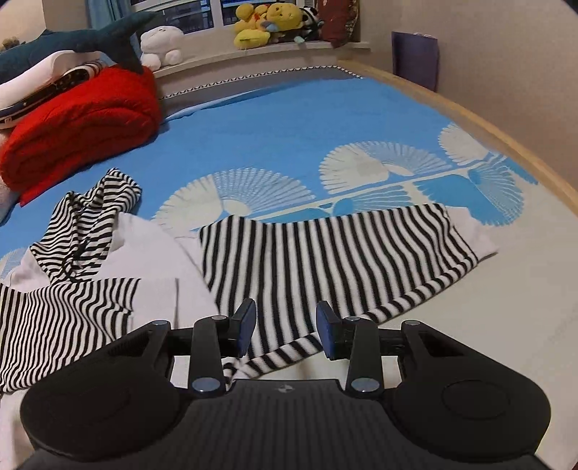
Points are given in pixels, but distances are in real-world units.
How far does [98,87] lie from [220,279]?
0.681m

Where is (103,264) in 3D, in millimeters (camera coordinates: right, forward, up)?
(-282, 345, -34)

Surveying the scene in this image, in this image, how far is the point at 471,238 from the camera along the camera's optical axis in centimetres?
31.5

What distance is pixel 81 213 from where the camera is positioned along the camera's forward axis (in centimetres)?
42.1

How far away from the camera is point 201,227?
0.387 m

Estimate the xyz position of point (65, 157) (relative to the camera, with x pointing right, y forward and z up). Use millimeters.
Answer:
(-641, 556, 245)

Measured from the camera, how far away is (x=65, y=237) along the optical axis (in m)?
0.387

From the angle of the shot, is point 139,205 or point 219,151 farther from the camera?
point 219,151

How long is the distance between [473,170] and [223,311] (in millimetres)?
513

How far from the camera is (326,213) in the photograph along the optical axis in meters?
0.383

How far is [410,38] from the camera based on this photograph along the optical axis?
2.593ft

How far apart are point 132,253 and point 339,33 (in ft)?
3.997

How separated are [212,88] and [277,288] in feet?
3.226

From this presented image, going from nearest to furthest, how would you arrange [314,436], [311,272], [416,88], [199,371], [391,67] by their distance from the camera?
1. [314,436]
2. [199,371]
3. [311,272]
4. [416,88]
5. [391,67]

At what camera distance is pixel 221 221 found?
0.341 m

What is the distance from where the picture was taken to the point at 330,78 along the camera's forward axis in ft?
2.921

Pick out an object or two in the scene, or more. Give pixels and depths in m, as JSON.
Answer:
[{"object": "purple bag", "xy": [415, 54], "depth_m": 0.829}]

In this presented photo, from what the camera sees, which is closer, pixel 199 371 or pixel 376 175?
pixel 199 371
